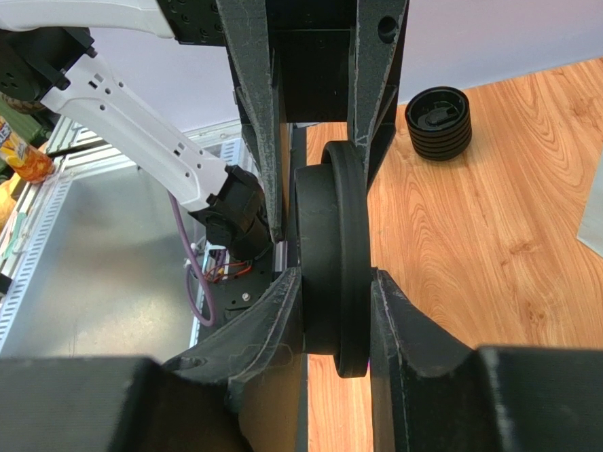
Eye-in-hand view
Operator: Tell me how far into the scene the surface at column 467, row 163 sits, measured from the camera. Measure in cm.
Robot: The surface at column 467, row 163 sits about 63.4 cm away.
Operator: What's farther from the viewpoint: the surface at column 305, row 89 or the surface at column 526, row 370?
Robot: The surface at column 305, row 89 lies farther out.
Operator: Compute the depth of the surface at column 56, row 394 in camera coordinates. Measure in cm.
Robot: Maybe 3.4 cm.
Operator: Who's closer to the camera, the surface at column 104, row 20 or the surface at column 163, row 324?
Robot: Closer: the surface at column 104, row 20
